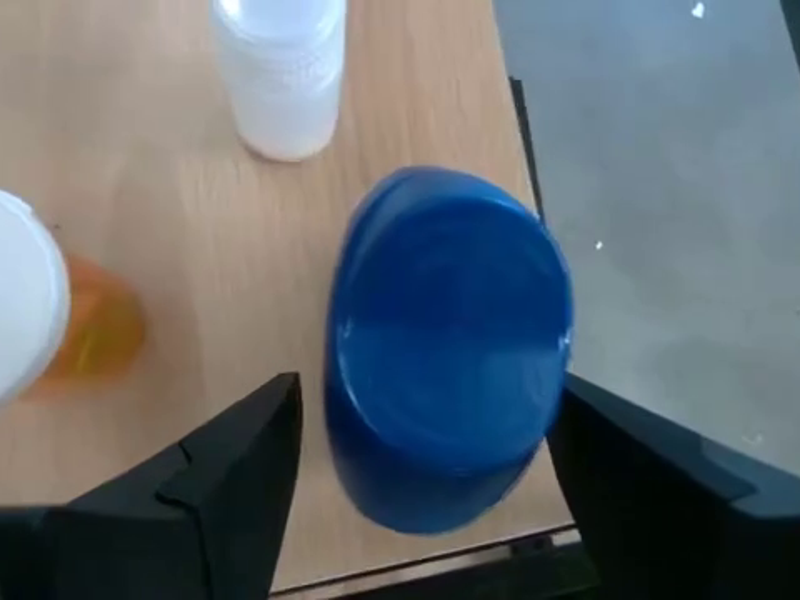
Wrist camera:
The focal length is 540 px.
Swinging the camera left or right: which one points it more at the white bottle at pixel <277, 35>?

Left.

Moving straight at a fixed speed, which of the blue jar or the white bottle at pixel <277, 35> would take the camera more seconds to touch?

The white bottle.

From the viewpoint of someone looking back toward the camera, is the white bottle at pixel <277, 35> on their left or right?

Right.

